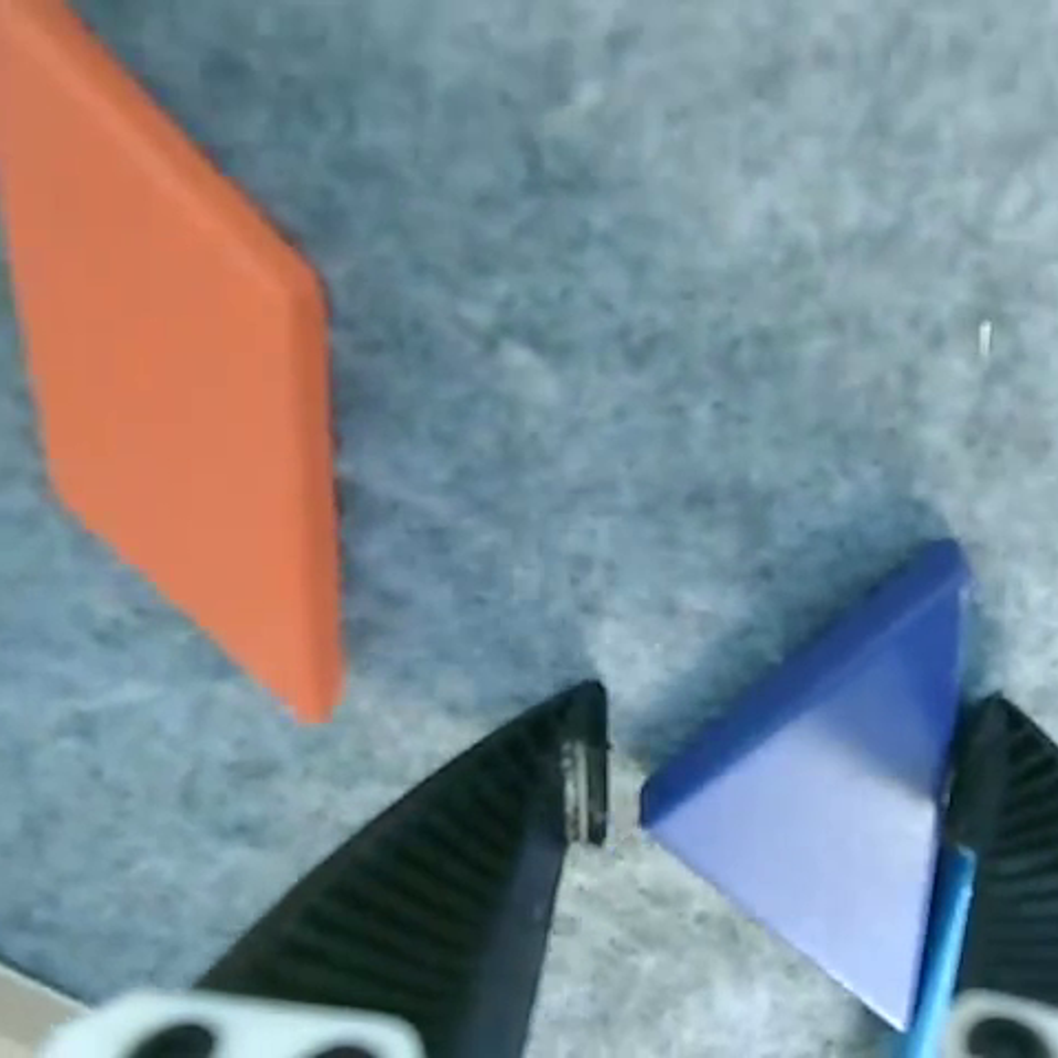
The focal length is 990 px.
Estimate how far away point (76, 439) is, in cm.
9.6
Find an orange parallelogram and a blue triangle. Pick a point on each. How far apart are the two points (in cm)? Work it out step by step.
Orange parallelogram: pixel (177, 342), depth ≈ 9.1 cm
Blue triangle: pixel (827, 772), depth ≈ 11.0 cm
Gap in the image plane ≈ 7.6 cm
Depth gap = 11.0 − 9.1 = 1.9 cm
Total distance = √(gap in the image plane² + depth gap²) = √(7.6² + 1.9²) = 7.8 cm
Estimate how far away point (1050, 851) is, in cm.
9.3
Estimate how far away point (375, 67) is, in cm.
9.1
